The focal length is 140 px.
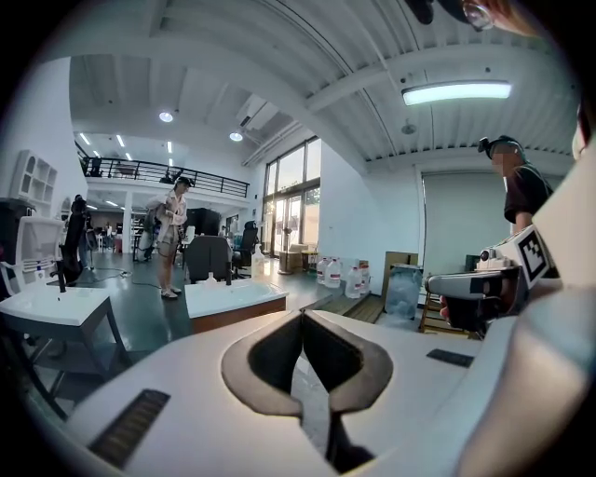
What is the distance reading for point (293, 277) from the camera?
121.61 inches

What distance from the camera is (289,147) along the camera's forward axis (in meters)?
5.084

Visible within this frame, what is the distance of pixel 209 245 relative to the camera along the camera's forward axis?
1.149m

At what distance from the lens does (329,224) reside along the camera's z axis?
3.500 meters

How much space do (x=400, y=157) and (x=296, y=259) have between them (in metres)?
3.331

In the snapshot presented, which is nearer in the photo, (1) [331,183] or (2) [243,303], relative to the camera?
(2) [243,303]

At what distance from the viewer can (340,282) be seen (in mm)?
2712

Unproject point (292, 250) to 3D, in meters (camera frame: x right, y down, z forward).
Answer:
(-0.196, 0.312, 3.983)

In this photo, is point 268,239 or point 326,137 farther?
point 268,239

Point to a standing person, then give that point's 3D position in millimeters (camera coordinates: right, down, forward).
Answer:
(169, 238), at (-1610, -15, 1388)

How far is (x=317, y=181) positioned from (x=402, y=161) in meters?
2.405

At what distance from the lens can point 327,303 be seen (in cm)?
201.5

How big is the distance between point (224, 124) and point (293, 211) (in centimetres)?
473.7

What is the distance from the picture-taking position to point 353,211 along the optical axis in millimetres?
3053

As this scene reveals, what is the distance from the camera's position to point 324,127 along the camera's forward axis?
160.5 centimetres

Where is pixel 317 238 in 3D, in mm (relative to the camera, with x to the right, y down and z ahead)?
(506, -7, 4090)

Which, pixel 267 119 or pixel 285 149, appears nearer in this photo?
pixel 267 119

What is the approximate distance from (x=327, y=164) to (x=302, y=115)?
238.8cm
